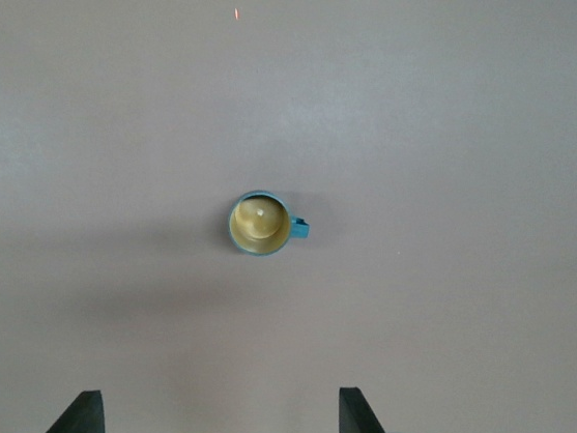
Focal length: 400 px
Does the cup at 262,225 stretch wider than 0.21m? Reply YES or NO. NO
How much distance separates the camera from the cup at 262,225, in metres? 0.601m
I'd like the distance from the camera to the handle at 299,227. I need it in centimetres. 58.7cm
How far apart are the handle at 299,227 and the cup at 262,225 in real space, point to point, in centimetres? 5.6cm
